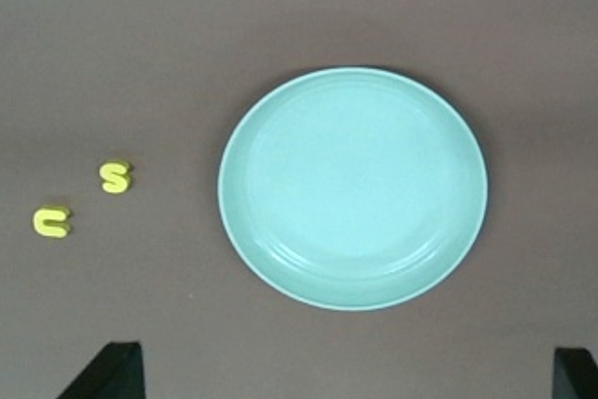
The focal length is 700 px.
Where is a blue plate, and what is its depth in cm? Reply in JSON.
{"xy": [354, 187], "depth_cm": 54.1}
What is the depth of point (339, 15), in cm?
50.0
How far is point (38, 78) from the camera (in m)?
0.507
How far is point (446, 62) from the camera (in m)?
0.514
